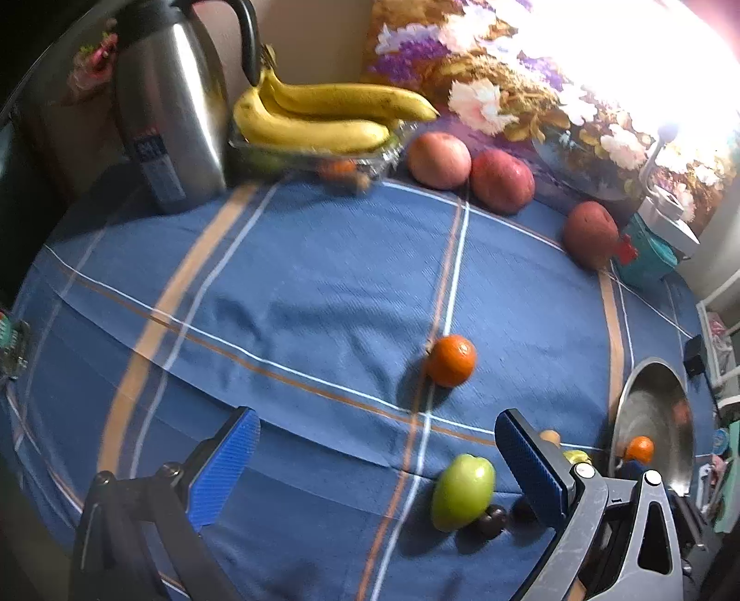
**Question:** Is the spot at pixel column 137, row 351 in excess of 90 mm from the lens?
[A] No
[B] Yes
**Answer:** B

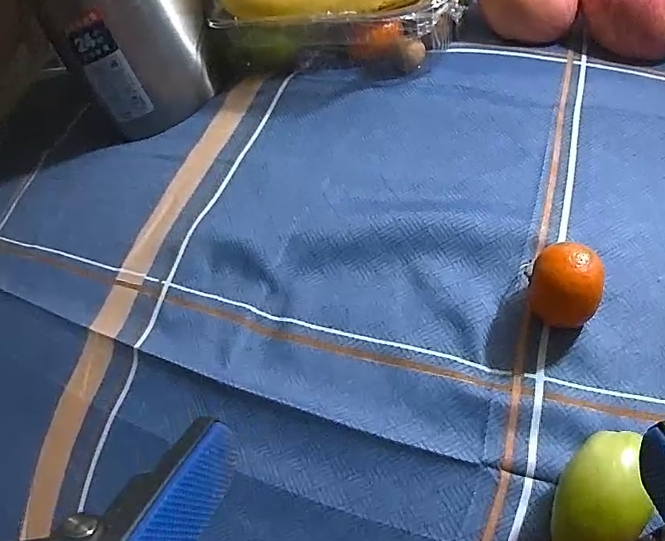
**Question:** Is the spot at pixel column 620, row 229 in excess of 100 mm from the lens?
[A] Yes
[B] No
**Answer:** A

